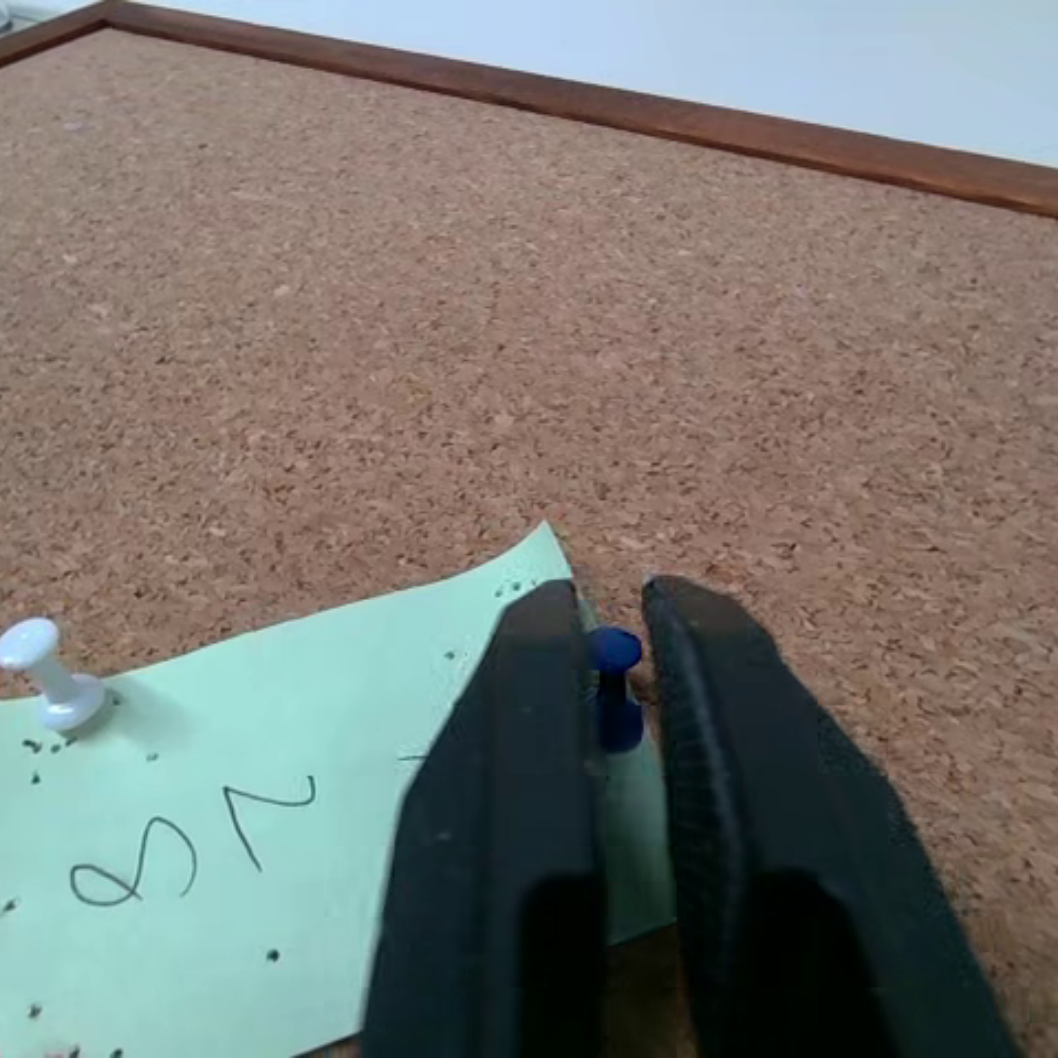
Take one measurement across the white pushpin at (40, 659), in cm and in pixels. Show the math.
Actual span ≈ 1.4 cm
Opposite edges: (14, 626), (89, 722)
Span in the image = √((89 − 14)² + (722 − 626)²) = 122 px
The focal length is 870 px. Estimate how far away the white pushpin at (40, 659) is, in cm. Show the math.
Depth = focal length × actual span / span in the image = 870 × 1.4 / 122 = 10.0 cm
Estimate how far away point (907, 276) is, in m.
0.160
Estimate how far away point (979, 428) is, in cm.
13.1
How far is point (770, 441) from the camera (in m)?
0.131
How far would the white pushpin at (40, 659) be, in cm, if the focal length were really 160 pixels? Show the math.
Depth = focal length × actual span / span in the image = 160 × 1.4 / 122 = 1.8 cm
